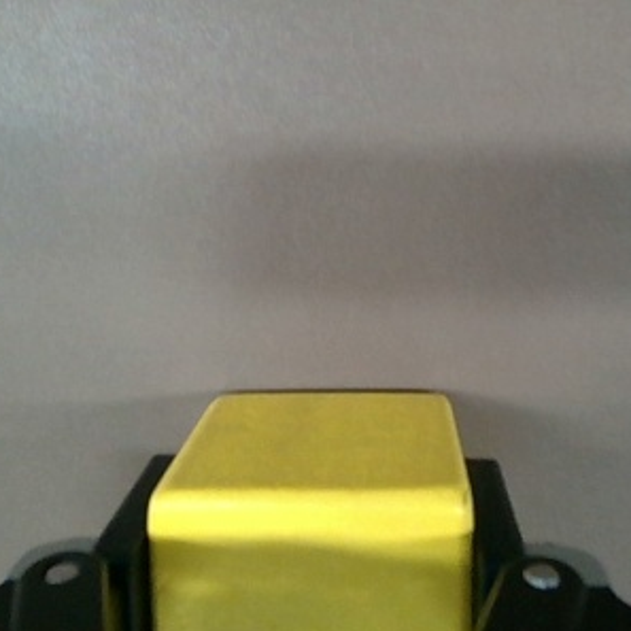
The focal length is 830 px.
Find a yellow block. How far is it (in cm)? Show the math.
Location: (309, 542)
Opposite edges: (151, 551), (470, 551)
Span in the image = 470 - 151 = 319 px
True span ≈ 4.8 cm
Distance = focal length × true span / span in the image = 830 × 4.8 / 319 = 12.5 cm
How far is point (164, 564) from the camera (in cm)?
12.5
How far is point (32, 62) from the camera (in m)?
0.16
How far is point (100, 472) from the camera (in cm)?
17.0
